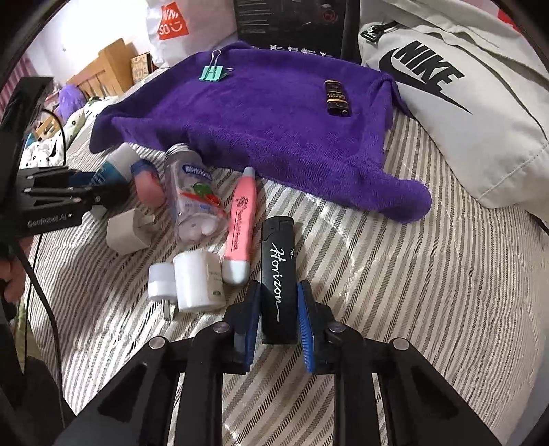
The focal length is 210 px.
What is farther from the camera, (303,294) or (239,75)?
(239,75)

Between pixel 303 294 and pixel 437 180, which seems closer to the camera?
pixel 303 294

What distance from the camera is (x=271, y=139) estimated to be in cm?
17.8

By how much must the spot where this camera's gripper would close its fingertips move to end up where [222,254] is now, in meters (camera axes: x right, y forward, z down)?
(-0.039, 0.010, -0.022)

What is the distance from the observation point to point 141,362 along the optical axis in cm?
5.0

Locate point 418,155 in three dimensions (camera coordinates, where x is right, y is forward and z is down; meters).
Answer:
(0.144, 0.173, -0.080)

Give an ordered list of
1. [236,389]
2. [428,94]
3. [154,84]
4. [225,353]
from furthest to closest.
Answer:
1. [154,84]
2. [428,94]
3. [236,389]
4. [225,353]

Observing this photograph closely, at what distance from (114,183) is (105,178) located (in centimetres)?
1.1

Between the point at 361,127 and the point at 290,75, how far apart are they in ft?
0.478

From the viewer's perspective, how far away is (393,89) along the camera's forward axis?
0.182 meters

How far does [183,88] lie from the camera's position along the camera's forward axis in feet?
0.810

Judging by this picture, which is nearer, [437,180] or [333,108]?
[437,180]

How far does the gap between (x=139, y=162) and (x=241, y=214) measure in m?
0.100

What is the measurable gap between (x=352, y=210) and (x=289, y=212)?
4.7 cm

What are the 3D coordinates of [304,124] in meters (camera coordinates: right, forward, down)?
(0.025, 0.186, -0.107)

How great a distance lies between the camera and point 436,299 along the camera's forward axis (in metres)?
0.116

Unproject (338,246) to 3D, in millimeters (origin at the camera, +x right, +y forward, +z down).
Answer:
(40, 138, 9)

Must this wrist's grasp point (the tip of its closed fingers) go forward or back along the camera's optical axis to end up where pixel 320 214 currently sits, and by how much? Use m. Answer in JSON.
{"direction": "forward", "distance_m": 0.019}

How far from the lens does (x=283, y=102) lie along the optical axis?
0.204 metres

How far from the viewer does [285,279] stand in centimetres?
11.9

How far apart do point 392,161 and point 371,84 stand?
112 millimetres

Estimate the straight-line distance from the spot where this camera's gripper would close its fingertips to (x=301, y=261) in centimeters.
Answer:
2.4

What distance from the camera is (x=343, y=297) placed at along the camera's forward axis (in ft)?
0.404

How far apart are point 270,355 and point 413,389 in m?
0.087

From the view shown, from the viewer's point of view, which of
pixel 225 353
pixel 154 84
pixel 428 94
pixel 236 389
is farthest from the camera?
pixel 154 84

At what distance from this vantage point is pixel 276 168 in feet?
0.466

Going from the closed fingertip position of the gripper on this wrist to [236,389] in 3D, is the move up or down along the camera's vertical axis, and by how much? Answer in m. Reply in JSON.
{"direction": "down", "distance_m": 0.058}
